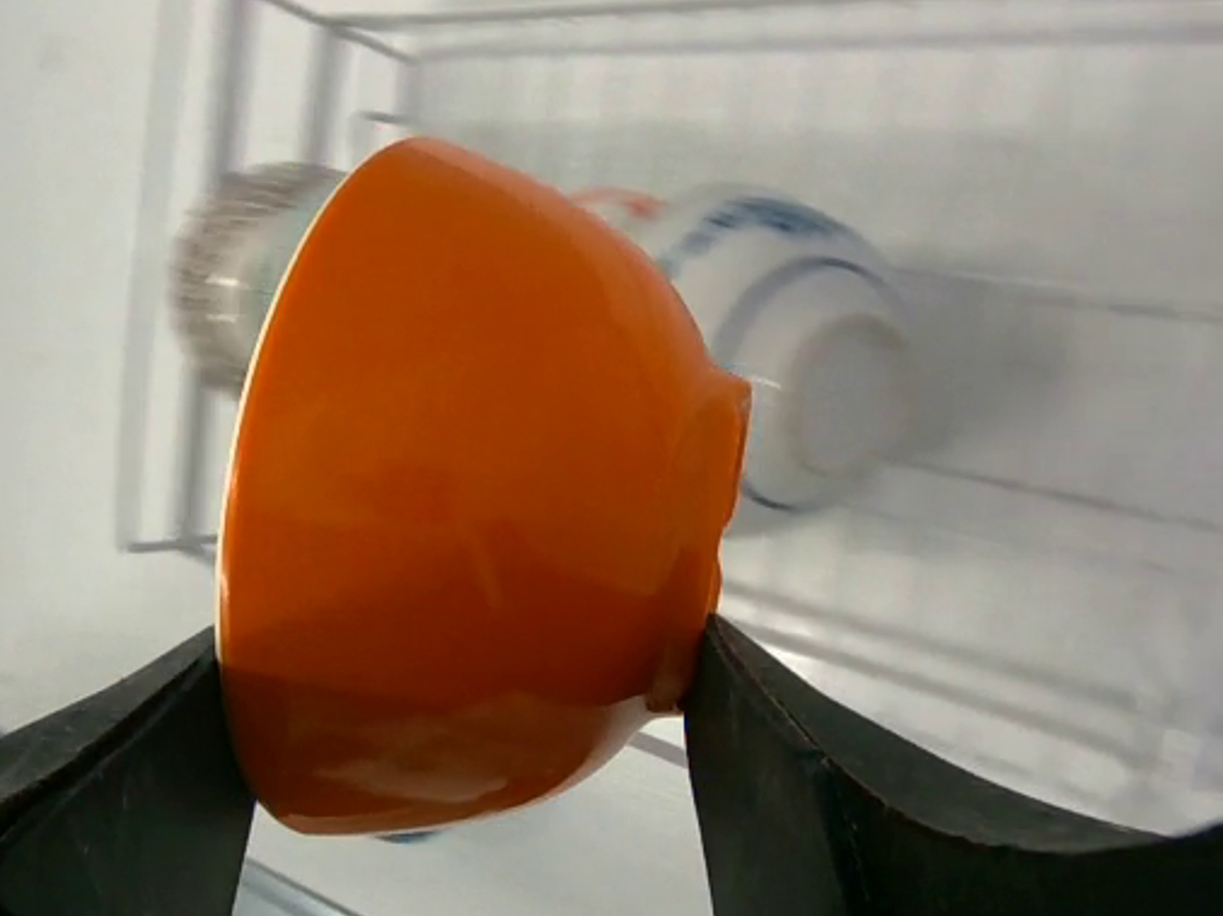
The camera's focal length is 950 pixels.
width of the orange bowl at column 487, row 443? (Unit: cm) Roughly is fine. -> 6 cm
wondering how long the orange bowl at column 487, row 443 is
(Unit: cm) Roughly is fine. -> 9 cm
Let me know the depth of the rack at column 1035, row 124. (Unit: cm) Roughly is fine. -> 33 cm
